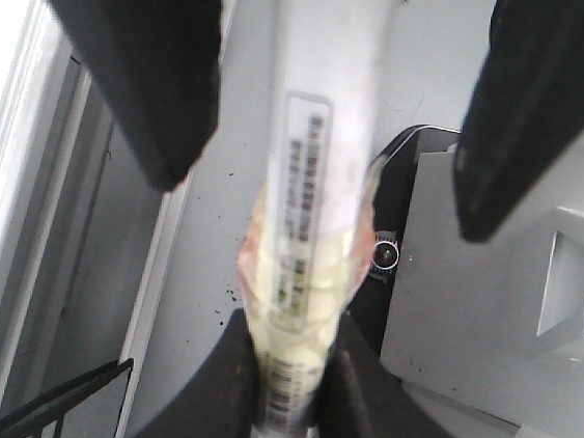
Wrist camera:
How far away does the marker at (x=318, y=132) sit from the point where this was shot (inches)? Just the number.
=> 2.5
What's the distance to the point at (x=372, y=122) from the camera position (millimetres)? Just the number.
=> 68
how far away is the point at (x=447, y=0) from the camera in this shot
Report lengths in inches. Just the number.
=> 43.8
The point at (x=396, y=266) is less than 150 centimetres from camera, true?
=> yes
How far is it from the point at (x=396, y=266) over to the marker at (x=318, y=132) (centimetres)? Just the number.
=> 85.2
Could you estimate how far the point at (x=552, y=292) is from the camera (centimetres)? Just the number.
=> 50.0
